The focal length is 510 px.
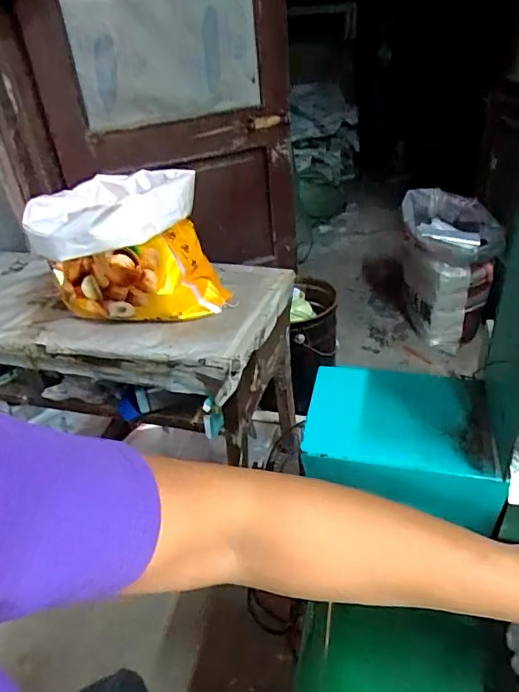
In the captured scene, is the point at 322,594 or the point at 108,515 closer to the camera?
the point at 108,515

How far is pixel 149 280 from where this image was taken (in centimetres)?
94.0

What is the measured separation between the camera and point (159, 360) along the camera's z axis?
933 millimetres

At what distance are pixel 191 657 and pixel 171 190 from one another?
0.90 metres

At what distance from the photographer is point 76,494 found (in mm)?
230

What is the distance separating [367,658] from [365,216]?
231.6 centimetres

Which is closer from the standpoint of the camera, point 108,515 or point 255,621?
point 108,515

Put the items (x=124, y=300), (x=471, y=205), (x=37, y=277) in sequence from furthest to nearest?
(x=471, y=205)
(x=37, y=277)
(x=124, y=300)

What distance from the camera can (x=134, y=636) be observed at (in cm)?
101.8

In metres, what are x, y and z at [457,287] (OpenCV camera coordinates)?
(0.628, -0.186, 1.612)

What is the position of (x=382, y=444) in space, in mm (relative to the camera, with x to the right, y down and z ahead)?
(106, 85, 439)

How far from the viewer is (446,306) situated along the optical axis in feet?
5.46

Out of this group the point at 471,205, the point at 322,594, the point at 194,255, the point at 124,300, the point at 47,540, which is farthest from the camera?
the point at 471,205

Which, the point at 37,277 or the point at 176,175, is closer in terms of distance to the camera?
the point at 176,175

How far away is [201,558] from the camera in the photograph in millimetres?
285

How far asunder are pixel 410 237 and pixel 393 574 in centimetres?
161.9

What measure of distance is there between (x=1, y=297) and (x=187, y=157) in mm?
671

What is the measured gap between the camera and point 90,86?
4.462 ft

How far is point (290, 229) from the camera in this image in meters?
1.73

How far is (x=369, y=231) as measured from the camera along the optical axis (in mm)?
2478

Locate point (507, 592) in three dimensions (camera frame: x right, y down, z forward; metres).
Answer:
(0.138, 0.137, 0.283)

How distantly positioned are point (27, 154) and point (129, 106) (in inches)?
12.21

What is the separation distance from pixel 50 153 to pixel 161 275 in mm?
678
